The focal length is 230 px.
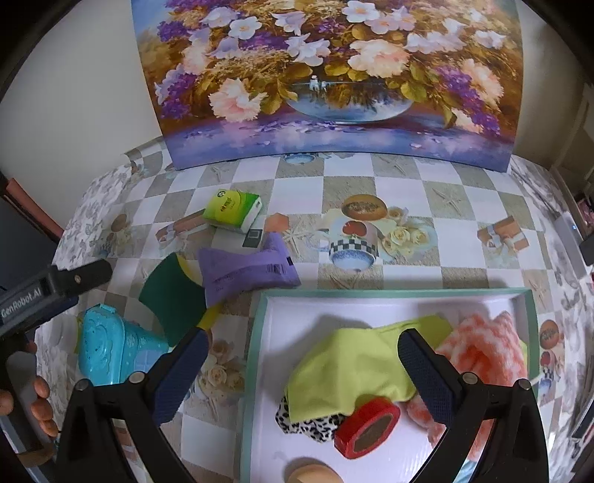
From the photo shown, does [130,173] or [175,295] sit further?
[130,173]

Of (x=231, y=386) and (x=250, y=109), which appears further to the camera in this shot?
(x=250, y=109)

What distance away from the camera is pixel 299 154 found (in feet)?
1.028

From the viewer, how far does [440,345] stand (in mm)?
168

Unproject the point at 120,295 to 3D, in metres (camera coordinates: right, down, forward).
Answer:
(-0.270, 0.051, 0.260)

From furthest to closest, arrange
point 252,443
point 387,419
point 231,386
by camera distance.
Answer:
point 231,386
point 252,443
point 387,419

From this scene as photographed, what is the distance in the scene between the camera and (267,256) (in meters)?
0.212

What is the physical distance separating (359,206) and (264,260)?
0.427 ft

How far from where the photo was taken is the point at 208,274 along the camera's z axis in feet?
0.681

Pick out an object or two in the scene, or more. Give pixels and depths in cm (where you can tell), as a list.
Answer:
- tan round puff (312, 476)
- green-and-yellow sponge (175, 297): 21.2 cm
- lime cloth (353, 368): 15.7 cm
- purple soft pack (241, 275): 20.4 cm
- teal case (111, 349)
- red tape roll (368, 427): 12.8 cm

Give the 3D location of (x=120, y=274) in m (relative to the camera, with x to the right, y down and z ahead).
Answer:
(-0.285, 0.020, 0.277)

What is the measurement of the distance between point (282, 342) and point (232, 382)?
67mm

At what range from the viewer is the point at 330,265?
23.2 centimetres

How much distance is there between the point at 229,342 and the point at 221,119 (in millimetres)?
305

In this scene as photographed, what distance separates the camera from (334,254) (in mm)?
236

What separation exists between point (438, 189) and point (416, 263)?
11.9 centimetres

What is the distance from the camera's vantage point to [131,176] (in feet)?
1.306

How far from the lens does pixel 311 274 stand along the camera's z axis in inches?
9.10
